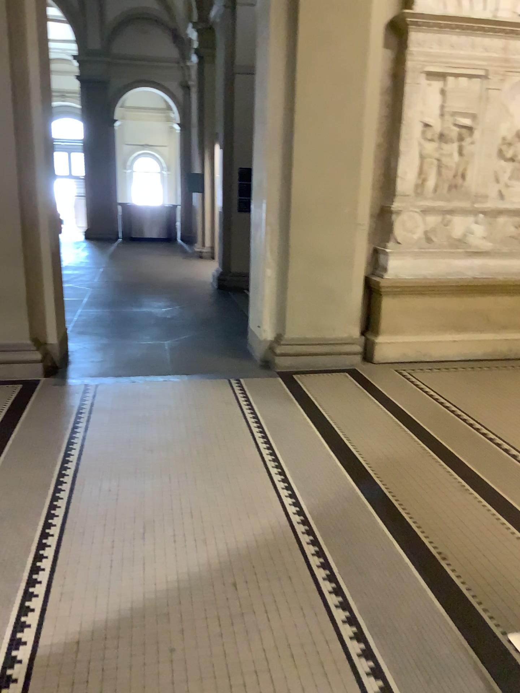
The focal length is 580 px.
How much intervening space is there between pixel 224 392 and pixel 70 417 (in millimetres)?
1136

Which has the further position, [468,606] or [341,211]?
[341,211]

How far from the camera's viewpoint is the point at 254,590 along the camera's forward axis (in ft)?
7.34

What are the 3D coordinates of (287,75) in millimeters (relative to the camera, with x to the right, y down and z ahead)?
(223, -2087, 4562)

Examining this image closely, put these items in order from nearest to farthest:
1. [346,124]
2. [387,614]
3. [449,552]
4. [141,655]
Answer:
1. [141,655]
2. [387,614]
3. [449,552]
4. [346,124]

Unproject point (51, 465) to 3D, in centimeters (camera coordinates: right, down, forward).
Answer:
(-114, 70, 316)

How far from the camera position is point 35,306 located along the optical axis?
4.51m

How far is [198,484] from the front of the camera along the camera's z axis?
3.02 metres

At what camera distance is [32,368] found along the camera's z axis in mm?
4641

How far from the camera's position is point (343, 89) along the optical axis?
14.7 ft

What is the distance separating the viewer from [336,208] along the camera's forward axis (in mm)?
4746

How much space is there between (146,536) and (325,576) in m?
0.81

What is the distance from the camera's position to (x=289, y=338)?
4992mm

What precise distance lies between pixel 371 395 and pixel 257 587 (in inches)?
94.4

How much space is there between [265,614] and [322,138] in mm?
3634

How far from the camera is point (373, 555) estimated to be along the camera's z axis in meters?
2.48

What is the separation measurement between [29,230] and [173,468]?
2345 millimetres

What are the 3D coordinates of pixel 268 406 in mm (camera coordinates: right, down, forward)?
(66, 485, 4148)

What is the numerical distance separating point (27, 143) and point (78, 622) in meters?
3.48

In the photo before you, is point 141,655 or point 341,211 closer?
point 141,655

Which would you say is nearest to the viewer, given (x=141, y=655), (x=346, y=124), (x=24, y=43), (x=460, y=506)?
(x=141, y=655)

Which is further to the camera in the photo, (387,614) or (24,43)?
(24,43)

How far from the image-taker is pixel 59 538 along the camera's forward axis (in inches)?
99.4
